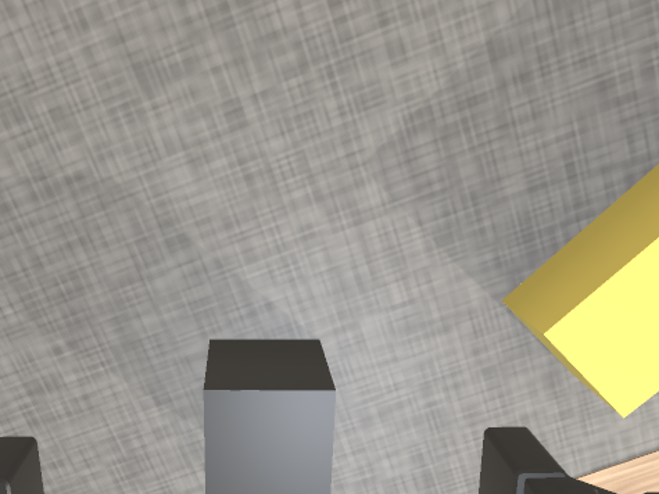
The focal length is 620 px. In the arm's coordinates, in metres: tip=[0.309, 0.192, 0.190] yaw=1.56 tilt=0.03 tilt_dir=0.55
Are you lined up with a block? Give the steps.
Block: pixel (268, 422)
Going straight down, the gripper lands at: (251, 301)
Error right in the picture ≈ 0.004 m
Error up in the picture ≈ -0.028 m
Picture right, in the arm's axes = (cos(yaw), sin(yaw)) = (cos(1.56), sin(1.56)) = (0.011, 1.000)
Picture up, in the arm's axes = (-sin(yaw), cos(yaw)) = (-1.000, 0.011)
Move = error right × picture right + error up × picture up = 0.004 × (0.011, 1.000) + (-0.028) × (-1.000, 0.011) = (0.028, 0.004) m
New position = tip + move = (0.309, 0.192) + (0.028, 0.004) = (0.337, 0.196) m
Distance to move = √(0.028² + 0.004²) = 0.028 m
Lined up (within 0.02 m)? 0.028 ≥ 0.02, so no
